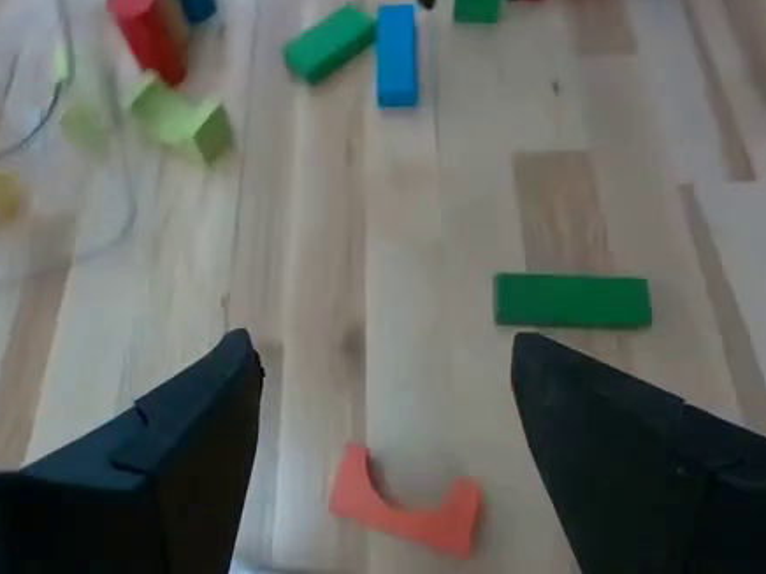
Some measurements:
With a horizontal ruler's zero at the left edge of the photo, which has the larger reading, the orange arch seen at (411,523) or the green bar seen at (573,301)?
The green bar.
Swiping on a touchscreen showing this image from the orange arch seen at (411,523) straight over to the green bar seen at (573,301), would the swipe go right or left?
Right.
